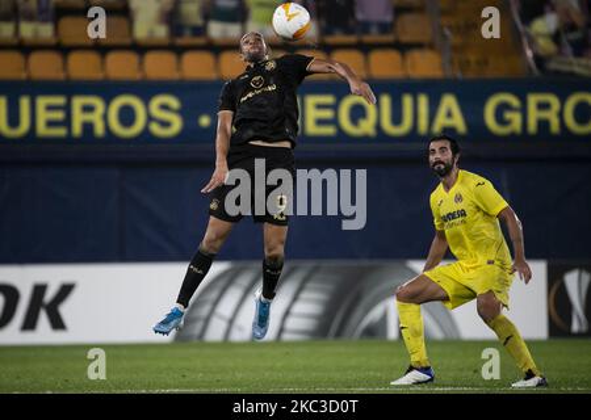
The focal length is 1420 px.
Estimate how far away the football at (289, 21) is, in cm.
958.6
